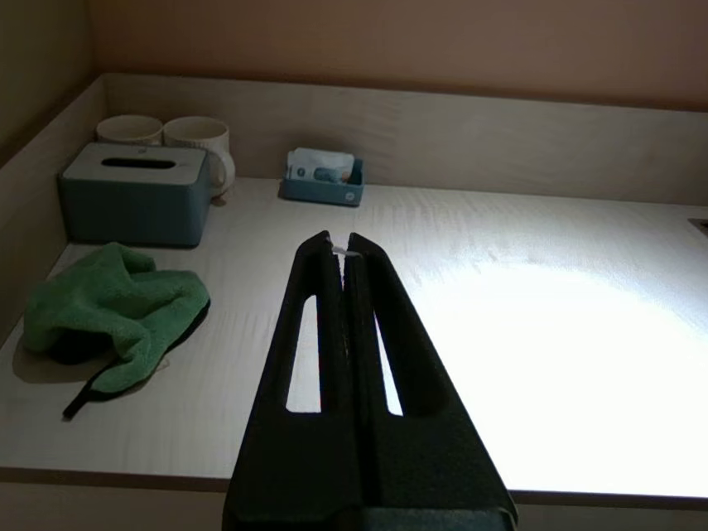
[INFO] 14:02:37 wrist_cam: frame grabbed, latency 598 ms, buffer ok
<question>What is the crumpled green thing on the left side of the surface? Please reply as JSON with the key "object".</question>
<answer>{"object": "cloth"}</answer>
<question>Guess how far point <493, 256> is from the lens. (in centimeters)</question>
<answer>Approximately 72.8 centimetres.</answer>
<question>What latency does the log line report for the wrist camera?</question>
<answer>598 ms</answer>
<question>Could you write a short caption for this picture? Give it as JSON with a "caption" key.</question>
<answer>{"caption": "A black gripper reaches over a pale surface with a few household items near the back and left, and a bright patch of light on the right"}</answer>
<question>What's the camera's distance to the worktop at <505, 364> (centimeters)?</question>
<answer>Roughly 55.8 centimetres.</answer>
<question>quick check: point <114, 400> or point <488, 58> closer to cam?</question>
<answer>Point <114, 400> sits closer.</answer>
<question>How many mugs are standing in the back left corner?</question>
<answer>Two mugs</answer>
